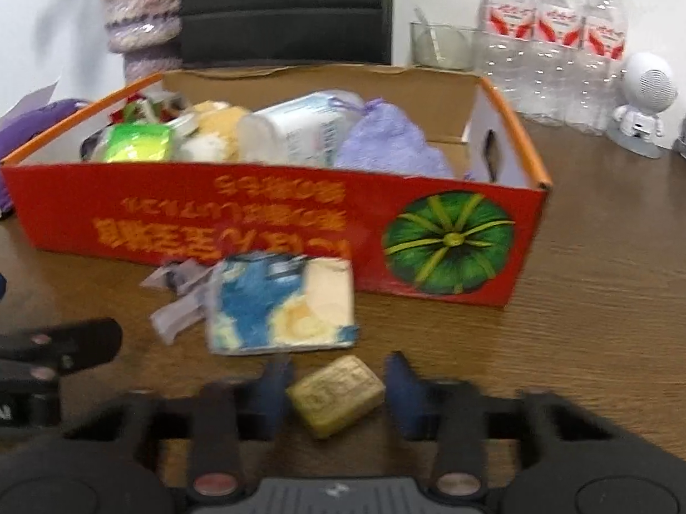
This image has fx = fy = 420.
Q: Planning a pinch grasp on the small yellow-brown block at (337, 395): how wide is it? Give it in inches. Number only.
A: 1.2
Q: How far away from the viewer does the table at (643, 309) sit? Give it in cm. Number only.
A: 19.4
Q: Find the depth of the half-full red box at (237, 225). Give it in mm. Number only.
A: 192
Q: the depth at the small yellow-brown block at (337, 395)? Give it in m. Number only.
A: 0.138
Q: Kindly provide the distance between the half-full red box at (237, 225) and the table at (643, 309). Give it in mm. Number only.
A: 231
